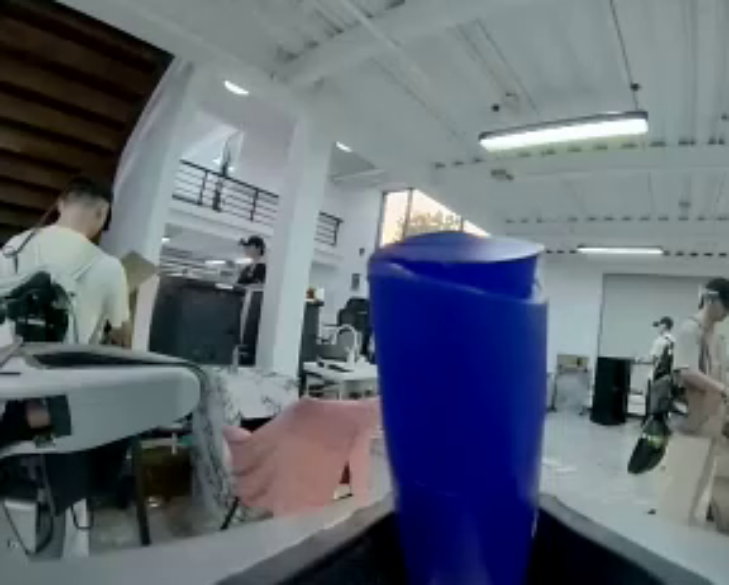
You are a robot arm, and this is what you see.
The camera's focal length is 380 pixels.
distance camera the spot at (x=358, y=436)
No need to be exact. The spot at (x=358, y=436) lies at roughly 5 ft from the camera.
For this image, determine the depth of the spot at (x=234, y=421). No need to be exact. The spot at (x=234, y=421) sits 7 ft from the camera.
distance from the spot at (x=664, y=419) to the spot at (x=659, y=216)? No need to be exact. The distance of the spot at (x=664, y=419) from the spot at (x=659, y=216) is about 11 ft.
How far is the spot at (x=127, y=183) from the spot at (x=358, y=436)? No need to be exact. In the real scene, the spot at (x=127, y=183) and the spot at (x=358, y=436) are separated by 8 ft, point to point.
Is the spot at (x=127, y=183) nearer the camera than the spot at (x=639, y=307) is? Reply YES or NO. YES
